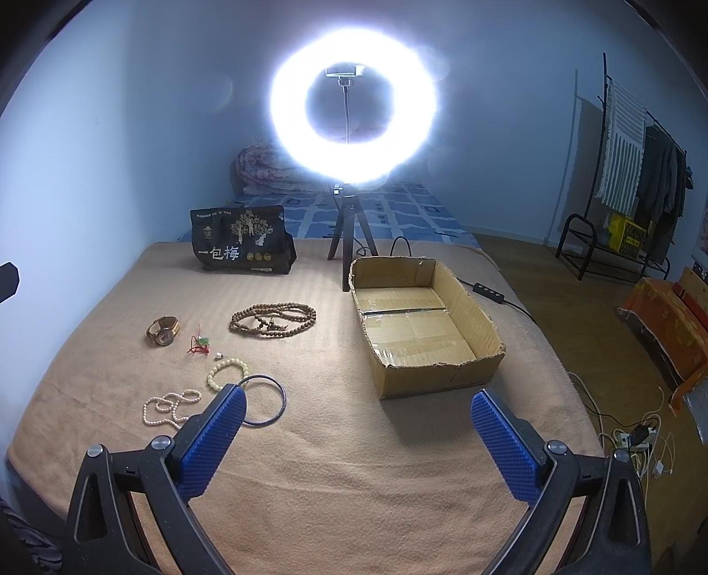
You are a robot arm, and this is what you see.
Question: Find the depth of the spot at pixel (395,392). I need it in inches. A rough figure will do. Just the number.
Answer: 12

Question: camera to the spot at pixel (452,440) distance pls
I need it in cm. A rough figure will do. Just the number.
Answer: 28

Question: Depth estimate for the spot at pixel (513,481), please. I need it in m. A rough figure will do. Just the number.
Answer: 0.06

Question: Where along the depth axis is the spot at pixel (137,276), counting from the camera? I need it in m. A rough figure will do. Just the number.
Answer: 0.53

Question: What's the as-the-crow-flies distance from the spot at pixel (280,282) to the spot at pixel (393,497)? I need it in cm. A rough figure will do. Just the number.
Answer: 44

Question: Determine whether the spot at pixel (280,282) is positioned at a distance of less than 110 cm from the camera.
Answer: Yes

